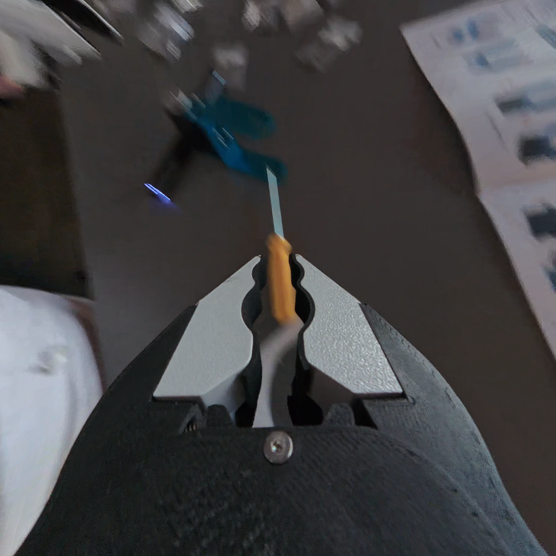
From the look of it, pixel 144,211 is 259 mm from the camera.
The z-distance from the camera to pixel 40,118 is 2127 mm.
The straight-line distance between pixel 144,211 and pixel 40,118 is 2965 mm.
Comparing pixel 536,501 and pixel 381,92, the more distant object is pixel 381,92.
